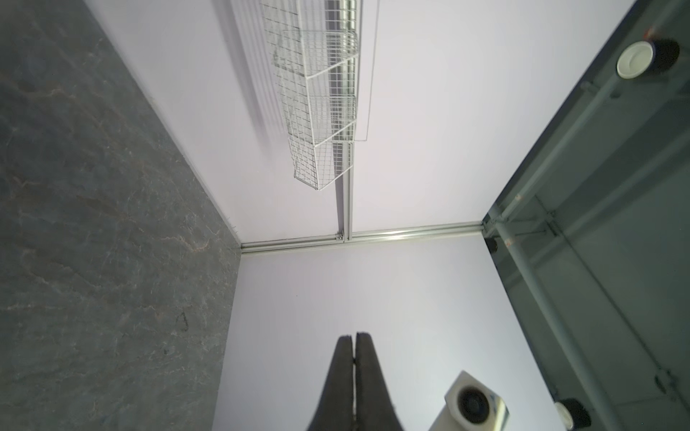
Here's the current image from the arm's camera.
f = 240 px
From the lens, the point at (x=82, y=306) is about 30.8 cm away.
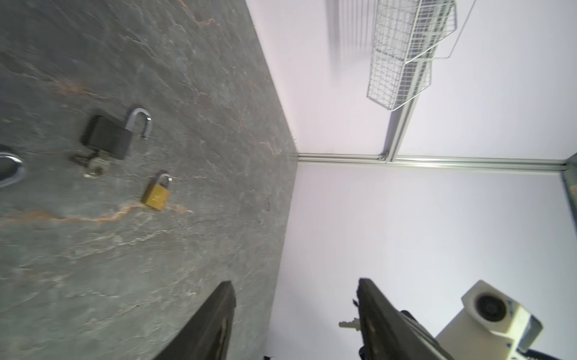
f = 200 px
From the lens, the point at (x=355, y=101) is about 65.1 cm away.
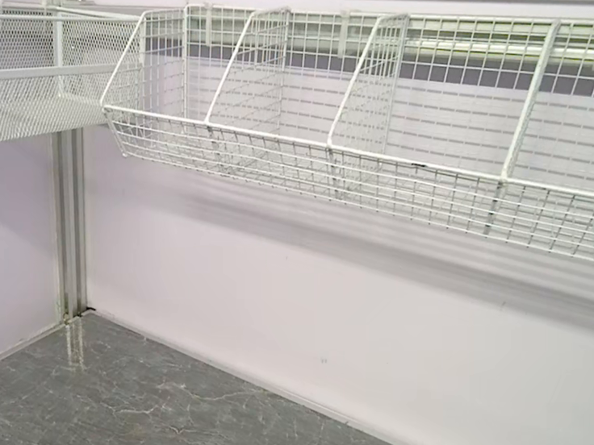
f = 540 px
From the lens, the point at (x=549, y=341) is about 57.2 cm away.
